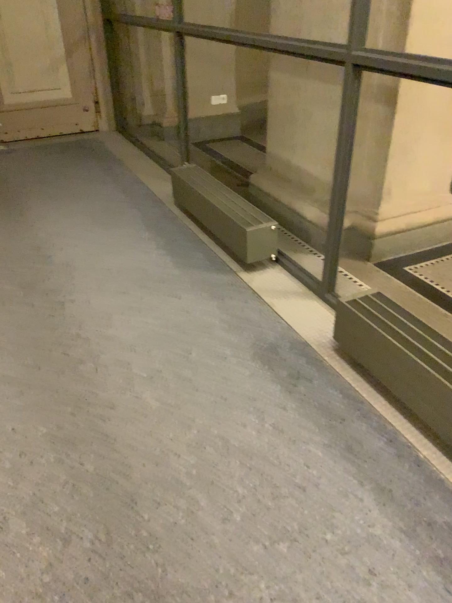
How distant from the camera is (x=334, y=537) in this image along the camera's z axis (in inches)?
58.1

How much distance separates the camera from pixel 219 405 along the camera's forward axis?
1951 millimetres

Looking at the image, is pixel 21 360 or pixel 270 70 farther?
pixel 270 70

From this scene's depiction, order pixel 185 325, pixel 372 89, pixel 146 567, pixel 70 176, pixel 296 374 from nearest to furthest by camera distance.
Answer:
pixel 146 567
pixel 296 374
pixel 185 325
pixel 372 89
pixel 70 176

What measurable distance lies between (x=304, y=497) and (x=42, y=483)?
856mm

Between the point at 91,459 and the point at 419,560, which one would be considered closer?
the point at 419,560

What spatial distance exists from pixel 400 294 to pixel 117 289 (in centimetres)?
145

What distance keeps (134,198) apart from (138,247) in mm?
890

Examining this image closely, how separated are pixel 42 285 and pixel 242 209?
1.21m

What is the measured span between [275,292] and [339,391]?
790mm

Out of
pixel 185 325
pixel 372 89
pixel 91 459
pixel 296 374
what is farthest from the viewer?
pixel 372 89

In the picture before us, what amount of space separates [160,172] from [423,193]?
7.22ft

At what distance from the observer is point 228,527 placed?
1503mm

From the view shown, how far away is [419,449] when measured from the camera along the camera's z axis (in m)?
1.73

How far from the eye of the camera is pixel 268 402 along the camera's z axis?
6.42ft

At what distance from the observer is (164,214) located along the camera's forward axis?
362 centimetres

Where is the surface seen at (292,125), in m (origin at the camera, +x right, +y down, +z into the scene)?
(0.42, -1.06, 3.12)

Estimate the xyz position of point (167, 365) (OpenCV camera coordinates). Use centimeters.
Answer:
(-25, 30, 216)

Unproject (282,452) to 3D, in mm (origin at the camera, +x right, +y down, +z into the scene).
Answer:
(201, 550, 1744)

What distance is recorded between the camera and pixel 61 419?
189 cm

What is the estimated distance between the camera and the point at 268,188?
11.4ft

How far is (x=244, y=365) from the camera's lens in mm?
2154

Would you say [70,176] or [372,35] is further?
[70,176]
